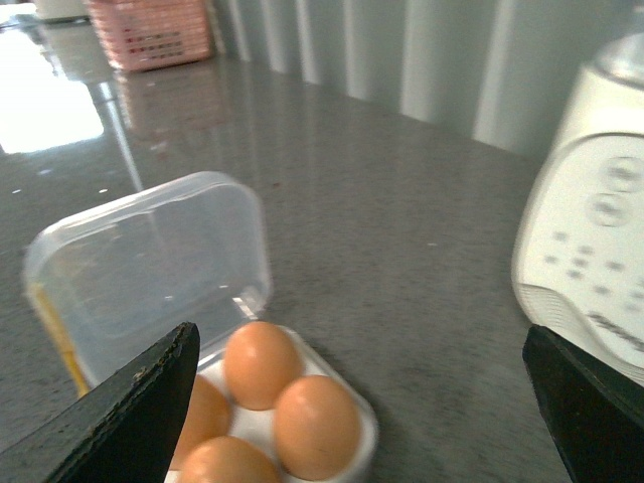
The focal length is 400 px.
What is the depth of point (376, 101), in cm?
69.7
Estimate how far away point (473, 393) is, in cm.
24.1
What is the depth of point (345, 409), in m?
0.181
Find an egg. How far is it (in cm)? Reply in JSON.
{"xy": [316, 423], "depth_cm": 17.2}
